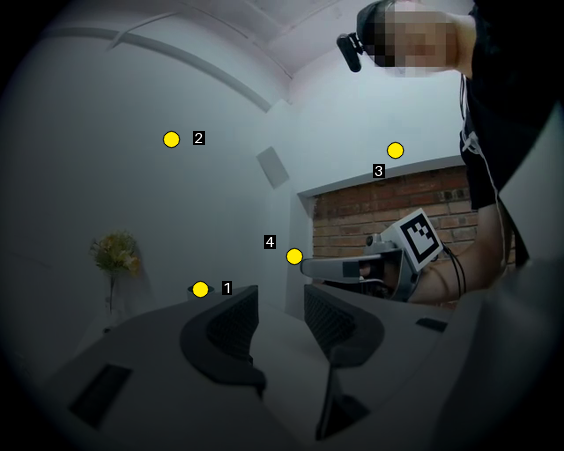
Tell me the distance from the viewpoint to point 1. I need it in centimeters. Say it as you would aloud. thirty-three centimetres
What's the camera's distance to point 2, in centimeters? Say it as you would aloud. forty-two centimetres
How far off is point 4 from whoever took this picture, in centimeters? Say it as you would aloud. sixty-nine centimetres
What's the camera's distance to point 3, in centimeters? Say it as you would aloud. forty-two centimetres
